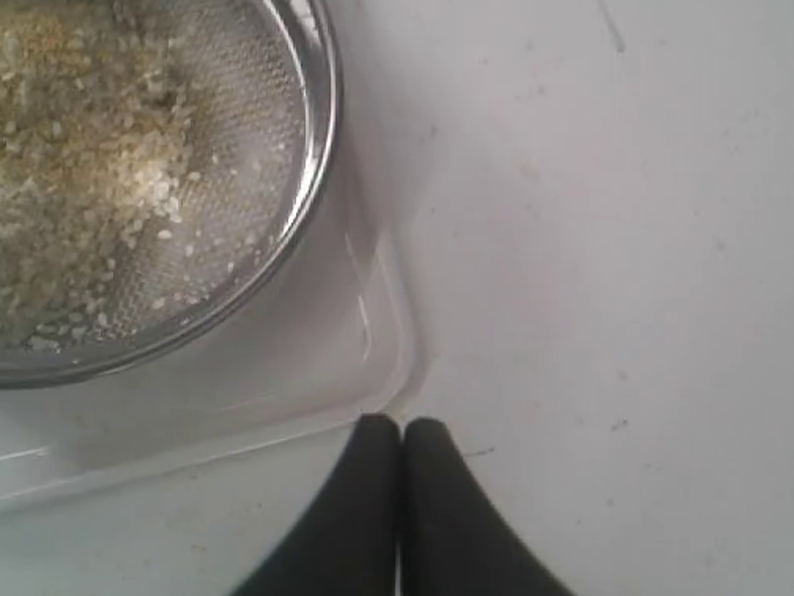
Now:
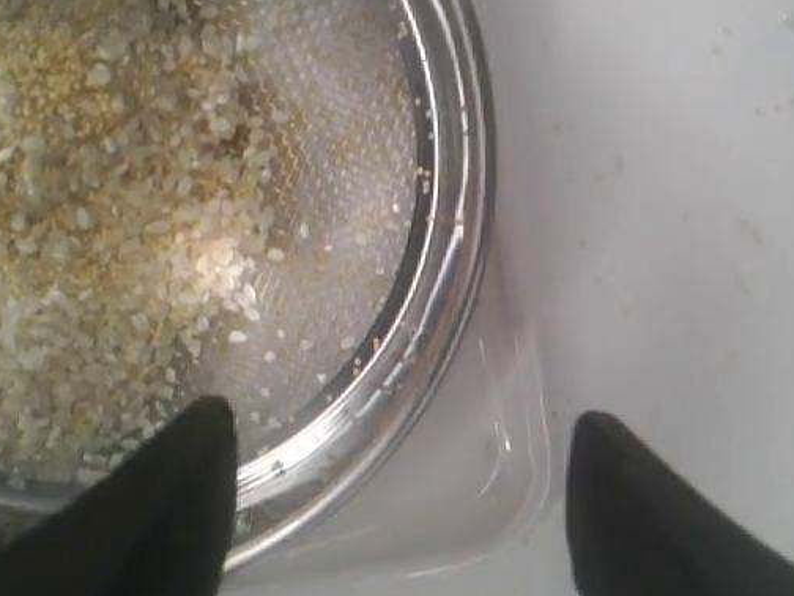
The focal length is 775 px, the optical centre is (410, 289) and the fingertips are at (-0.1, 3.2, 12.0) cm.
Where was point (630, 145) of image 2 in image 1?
[441, 118]
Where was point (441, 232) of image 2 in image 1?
[314, 163]
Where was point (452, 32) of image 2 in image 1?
[317, 37]
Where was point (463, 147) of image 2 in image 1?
[326, 109]
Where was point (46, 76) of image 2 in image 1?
[41, 38]
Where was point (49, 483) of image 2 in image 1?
[4, 349]
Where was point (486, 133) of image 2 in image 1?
[336, 88]
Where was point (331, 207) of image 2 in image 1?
[235, 147]
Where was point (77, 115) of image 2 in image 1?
[59, 61]
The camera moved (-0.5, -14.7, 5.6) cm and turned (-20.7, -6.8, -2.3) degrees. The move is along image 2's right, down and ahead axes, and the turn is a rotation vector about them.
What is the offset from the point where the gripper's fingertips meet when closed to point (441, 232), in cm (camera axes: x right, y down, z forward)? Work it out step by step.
In image 1: (314, 163)
Lens distortion: small
Corrected for the turn = (314, 163) rotated by (20.7, 6.8, 2.3) degrees = (413, -158)
Disparity in y = -158 - 232 = -390 px
Pixels from centre = -158 - 289 = -447 px
Depth = (focal length * move down - pixels from centre * move ahead) / disparity = (775 * (-14.7) - (-447) * 5.6) / (-390) = (-11392.5 - (-2503.2)) / (-390) = -8889.3 / (-390) = 22.8 cm
Right of the camera = (x - centre x) * depth / focal length = (441 - 410) * 22.8 / 775 = 0.9 cm
Down from the camera = (y - centre y) * depth / focal length = (232 - 289) * 22.8 / 775 = -1.7 cm
Offset = (right, down, depth) - fingertips = (0.9, -1.7, 22.8) - (-0.1, 3.2, 12.0) = (1.0, -4.9, 10.8) cm
Would closing now pinch that exact spot? no
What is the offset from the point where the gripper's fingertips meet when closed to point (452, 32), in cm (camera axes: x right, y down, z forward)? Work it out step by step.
In image 1: (317, 37)
Lens distortion: small
Corrected for the turn = (317, 37) rotated by (20.7, 6.8, 2.3) degrees = (419, -331)
Disparity in y = -331 - 32 = -363 px
Pixels from centre = -331 - 289 = -620 px
Depth = (focal length * move down - pixels from centre * move ahead) / disparity = (775 * (-14.7) - (-620) * 5.6) / (-363) = (-11392.5 - (-3472)) / (-363) = -7920.5 / (-363) = 21.8 cm
Right of the camera = (x - centre x) * depth / focal length = (452 - 410) * 21.8 / 775 = 1.2 cm
Down from the camera = (y - centre y) * depth / focal length = (32 - 289) * 21.8 / 775 = -7.2 cm
Offset = (right, down, depth) - fingertips = (1.2, -7.2, 21.8) - (-0.1, 3.2, 12.0) = (1.3, -10.4, 9.8) cm
Would closing now pinch that exact spot? no
